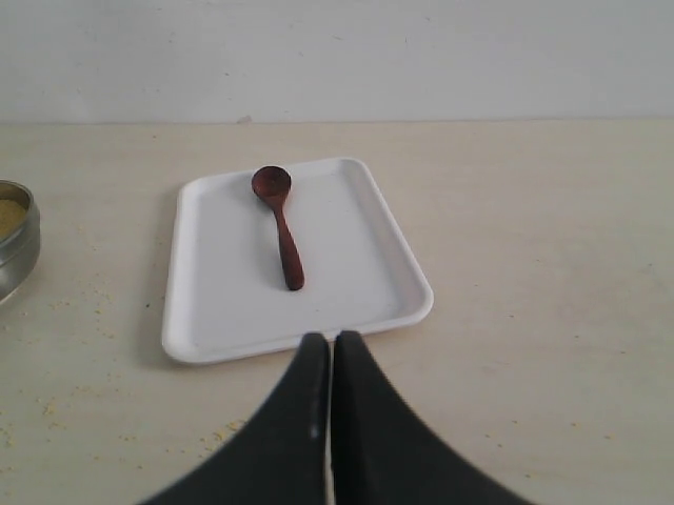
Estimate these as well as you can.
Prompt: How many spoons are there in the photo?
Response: There is one spoon.

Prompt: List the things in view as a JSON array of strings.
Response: ["white tray", "dark wooden spoon", "metal bowl", "yellowish grains", "pale table", "white wall", "black gripper fingers"]

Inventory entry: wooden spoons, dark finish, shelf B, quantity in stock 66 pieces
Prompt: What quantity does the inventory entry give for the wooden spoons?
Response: 66 pieces

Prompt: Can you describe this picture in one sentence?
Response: A dark wooden spoon lies in a white tray on a pale table, with a metal bowl of yellowish grains at the left edge and dark gripper fingers in the foreground.

Prompt: Estimate the camera's range to the tray near <358, 285>.
Response: The camera is 40.4 centimetres from the tray near <358, 285>.

